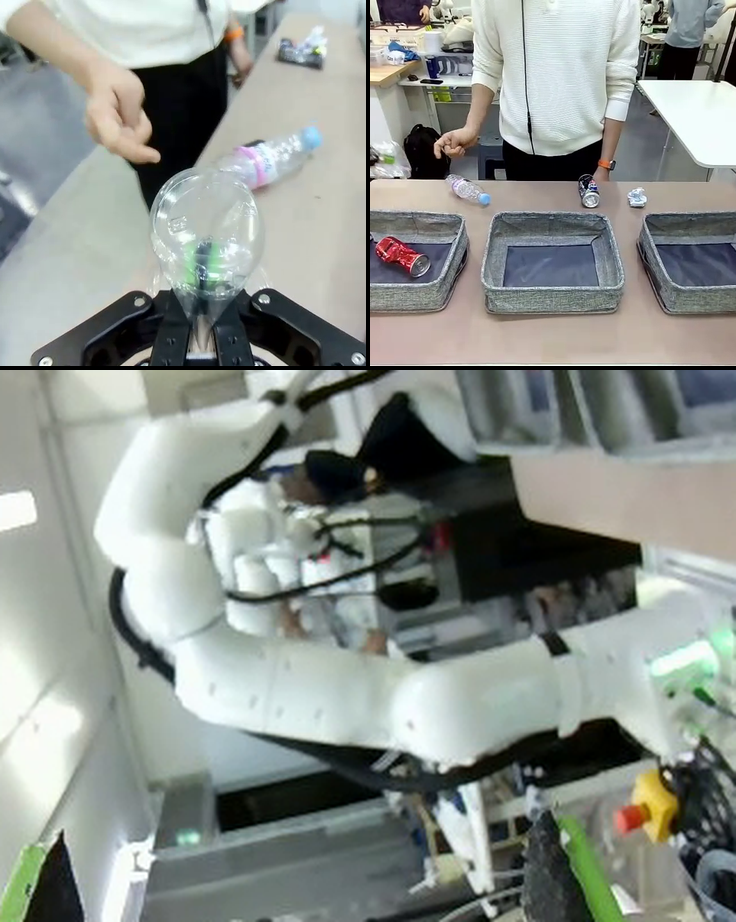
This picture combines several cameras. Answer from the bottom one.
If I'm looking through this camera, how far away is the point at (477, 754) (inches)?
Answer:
35.2in
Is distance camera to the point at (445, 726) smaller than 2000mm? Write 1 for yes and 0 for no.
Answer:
1
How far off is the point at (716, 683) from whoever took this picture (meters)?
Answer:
0.928m
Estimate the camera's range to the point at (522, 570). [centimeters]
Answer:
212.4cm
